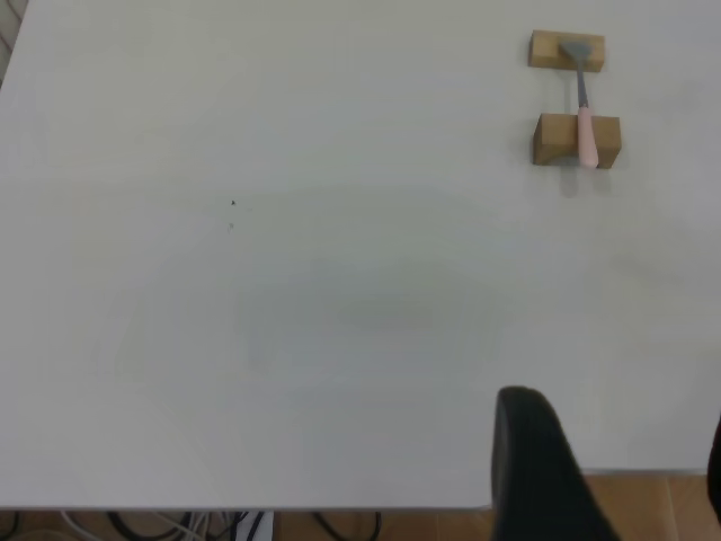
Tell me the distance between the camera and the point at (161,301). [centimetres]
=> Approximately 51.5 cm.
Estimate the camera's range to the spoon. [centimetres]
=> Approximately 52.9 cm.
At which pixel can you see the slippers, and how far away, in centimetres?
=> Not in frame.
